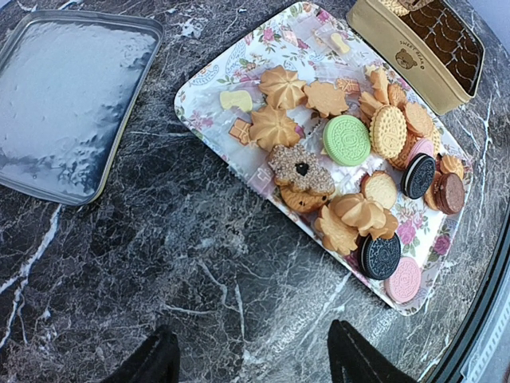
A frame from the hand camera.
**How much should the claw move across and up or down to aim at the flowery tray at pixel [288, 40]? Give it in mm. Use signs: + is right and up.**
37, 128

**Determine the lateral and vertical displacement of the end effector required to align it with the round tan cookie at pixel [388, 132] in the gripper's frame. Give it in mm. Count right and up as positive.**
117, 49

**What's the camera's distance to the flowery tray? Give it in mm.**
249

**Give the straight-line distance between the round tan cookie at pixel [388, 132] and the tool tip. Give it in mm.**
198

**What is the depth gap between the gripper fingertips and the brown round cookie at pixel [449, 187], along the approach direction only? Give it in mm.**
150

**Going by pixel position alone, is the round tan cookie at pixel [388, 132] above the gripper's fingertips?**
yes

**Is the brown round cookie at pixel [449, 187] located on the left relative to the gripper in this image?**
no

